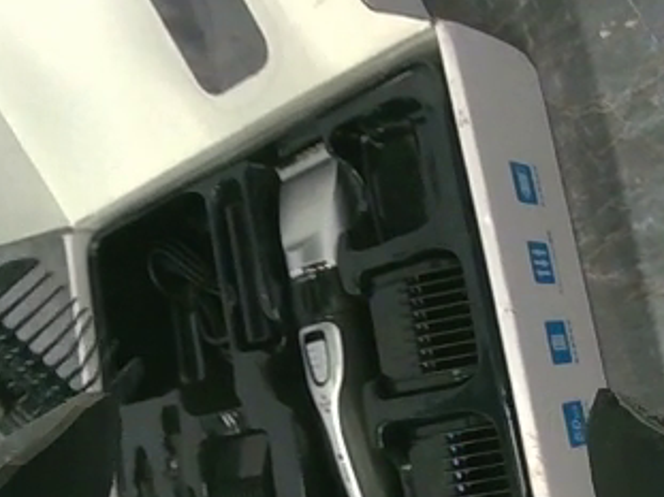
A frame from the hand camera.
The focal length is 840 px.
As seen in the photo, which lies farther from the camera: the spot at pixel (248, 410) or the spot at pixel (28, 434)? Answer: the spot at pixel (248, 410)
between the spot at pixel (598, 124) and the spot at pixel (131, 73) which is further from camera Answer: the spot at pixel (131, 73)
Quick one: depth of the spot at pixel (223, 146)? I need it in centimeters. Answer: 38.5 centimetres
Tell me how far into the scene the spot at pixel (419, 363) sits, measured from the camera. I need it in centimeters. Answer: 31.5 centimetres
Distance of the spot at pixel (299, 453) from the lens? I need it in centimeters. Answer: 35.3 centimetres
